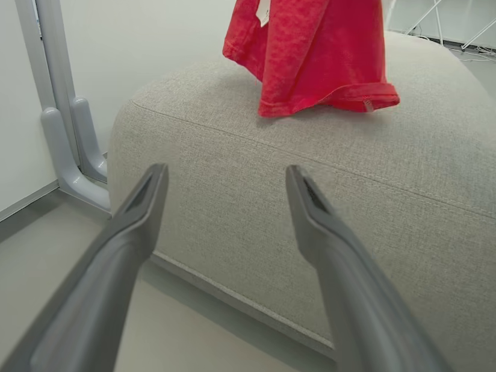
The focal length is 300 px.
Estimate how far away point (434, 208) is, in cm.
25.8
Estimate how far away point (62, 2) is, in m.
0.533
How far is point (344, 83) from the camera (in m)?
0.319
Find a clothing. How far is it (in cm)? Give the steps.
Position in the image: (312, 53)
Edge pixels: (226, 35), (382, 27)
Size in pixels = √((382 - 226)² + (35 - 27)²) = 156 px
Real size ≈ 15.8 cm
Depth = focal length · real size / size in pixels = 300 · 15.8 / 156 = 30.4 cm
